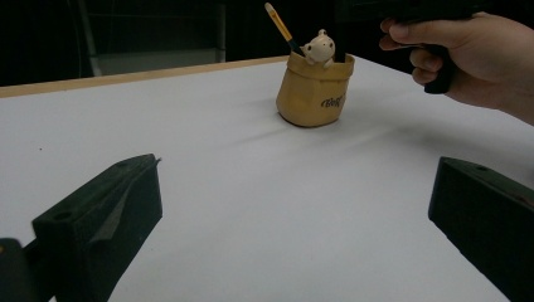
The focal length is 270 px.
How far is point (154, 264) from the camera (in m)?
0.161
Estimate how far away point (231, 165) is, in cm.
25.1
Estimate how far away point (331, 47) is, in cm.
27.3
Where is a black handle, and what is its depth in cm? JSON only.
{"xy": [438, 86], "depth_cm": 29.5}
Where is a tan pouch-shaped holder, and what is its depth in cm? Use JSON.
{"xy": [312, 93], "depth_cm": 30.1}
